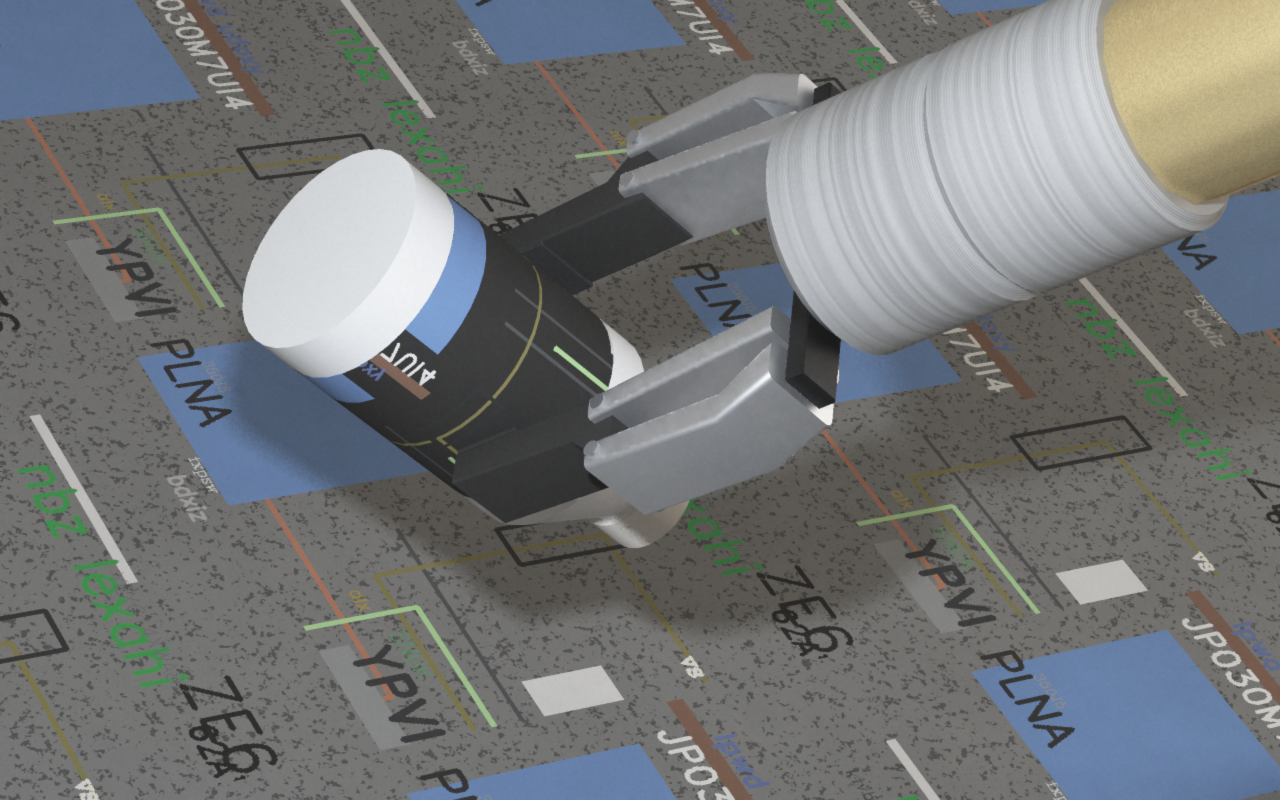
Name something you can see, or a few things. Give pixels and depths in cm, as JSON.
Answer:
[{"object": "bottle", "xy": [432, 325], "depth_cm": 101.7}]

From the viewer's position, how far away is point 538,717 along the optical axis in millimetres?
1280

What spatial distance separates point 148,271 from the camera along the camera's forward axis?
141.3 cm

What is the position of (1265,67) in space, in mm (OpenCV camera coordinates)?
(145, -77, 905)

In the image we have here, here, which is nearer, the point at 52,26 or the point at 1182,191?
the point at 1182,191

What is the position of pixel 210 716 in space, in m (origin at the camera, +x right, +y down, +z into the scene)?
(-0.136, 0.101, 1.244)

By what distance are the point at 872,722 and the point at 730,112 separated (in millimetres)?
333

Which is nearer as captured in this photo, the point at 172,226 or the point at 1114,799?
the point at 1114,799

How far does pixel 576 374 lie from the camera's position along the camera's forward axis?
1.049 metres

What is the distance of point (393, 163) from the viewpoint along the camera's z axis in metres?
1.031

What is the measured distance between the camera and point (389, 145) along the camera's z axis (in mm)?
1509

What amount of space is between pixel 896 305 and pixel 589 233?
124 mm

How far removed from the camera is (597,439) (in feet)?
3.303

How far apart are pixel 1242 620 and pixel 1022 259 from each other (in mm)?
485

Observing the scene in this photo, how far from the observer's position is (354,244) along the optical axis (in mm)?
1023

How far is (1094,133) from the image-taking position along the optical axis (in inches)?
36.38

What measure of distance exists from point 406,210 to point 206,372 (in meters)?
0.375

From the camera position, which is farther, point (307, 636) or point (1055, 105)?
point (307, 636)
